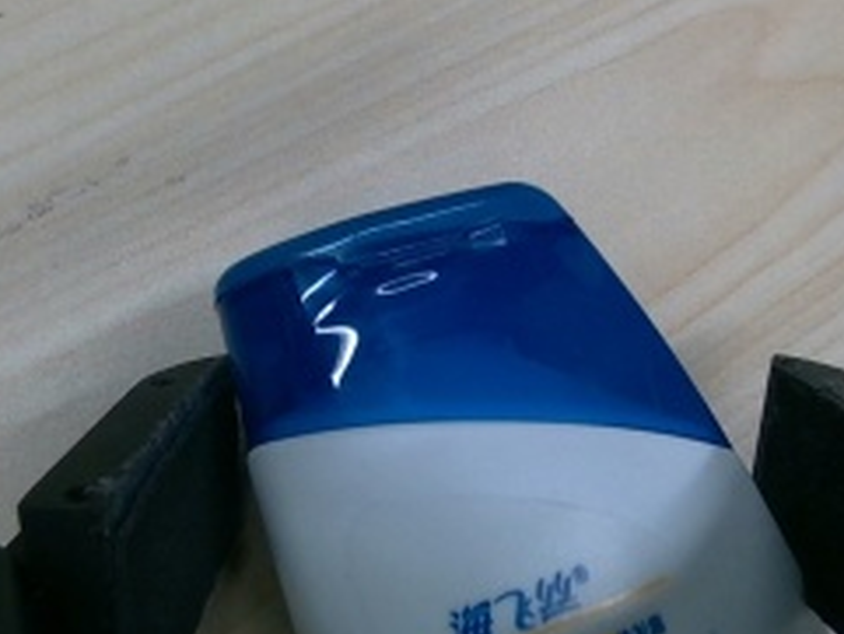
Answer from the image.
Should someone behind the camera, looking the same way, grab the white bottle @ column 558, row 625 with their left or right hand if they want to reach across their body?
left
If you convert top-origin pixel y to y-up coordinates using y' = height - y, which has the larger y', the white bottle @ column 558, row 625 or the blue cap @ column 443, row 309?
the blue cap
Pushing the white bottle @ column 558, row 625 from its left side in the image, would it travel toward the middle or the edge of the photo?
the edge
